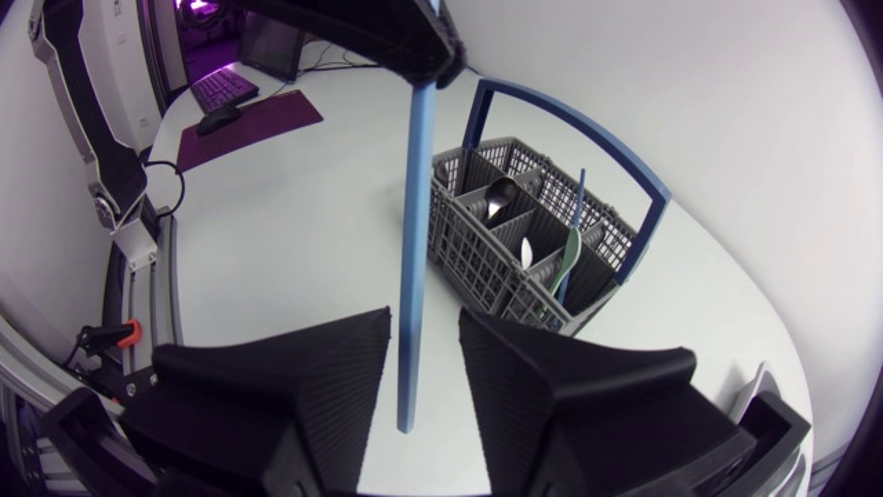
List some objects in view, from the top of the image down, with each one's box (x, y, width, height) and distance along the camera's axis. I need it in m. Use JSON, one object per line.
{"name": "black monitor", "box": [237, 12, 68, 69], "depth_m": 0.819}
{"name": "black keyboard", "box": [190, 68, 68, 45], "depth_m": 0.764}
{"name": "gray cutlery basket", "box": [428, 79, 241, 256], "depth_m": 0.255}
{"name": "dark red mouse pad", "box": [177, 91, 146, 82], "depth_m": 0.637}
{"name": "black computer mouse", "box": [196, 106, 45, 31], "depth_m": 0.594}
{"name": "metal spoon", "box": [486, 177, 31, 44], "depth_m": 0.308}
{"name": "metal spoon", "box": [548, 228, 34, 67], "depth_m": 0.250}

